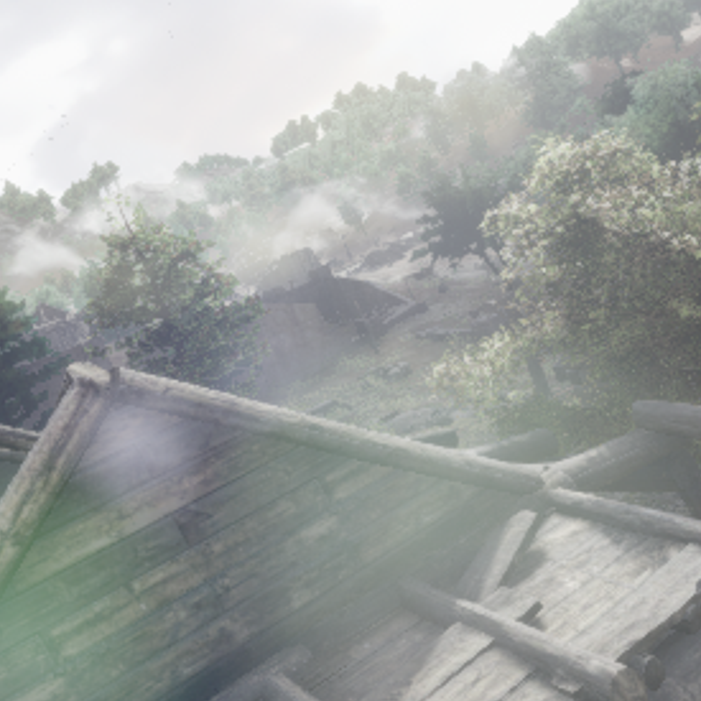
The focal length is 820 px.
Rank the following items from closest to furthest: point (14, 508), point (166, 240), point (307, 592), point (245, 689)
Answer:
point (14, 508)
point (245, 689)
point (307, 592)
point (166, 240)

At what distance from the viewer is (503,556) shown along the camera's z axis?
865cm

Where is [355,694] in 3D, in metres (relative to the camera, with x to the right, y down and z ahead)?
(-0.02, 2.98, 7.26)

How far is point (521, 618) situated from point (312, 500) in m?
2.11

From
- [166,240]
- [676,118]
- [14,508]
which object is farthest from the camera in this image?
[676,118]

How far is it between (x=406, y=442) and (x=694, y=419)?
3.98 meters

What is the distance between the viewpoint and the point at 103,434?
6958mm

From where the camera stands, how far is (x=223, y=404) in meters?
7.63

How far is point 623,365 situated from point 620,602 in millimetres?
5299

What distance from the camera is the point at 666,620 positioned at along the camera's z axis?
750 cm

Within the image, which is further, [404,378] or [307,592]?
[404,378]

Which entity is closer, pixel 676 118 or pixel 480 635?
pixel 480 635

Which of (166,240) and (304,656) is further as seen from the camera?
(166,240)

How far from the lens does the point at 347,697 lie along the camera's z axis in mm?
7242

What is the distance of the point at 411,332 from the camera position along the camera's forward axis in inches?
2247

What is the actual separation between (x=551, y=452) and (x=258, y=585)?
689 centimetres

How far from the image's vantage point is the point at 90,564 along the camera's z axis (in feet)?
22.3

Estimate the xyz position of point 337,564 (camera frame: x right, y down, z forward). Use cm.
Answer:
(-19, 213, 824)

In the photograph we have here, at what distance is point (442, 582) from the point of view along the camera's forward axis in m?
8.69

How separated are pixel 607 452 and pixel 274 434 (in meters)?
4.78

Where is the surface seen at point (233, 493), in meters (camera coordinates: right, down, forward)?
(-1.15, 1.36, 7.65)

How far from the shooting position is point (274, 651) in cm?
770

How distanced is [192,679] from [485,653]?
2.57 meters
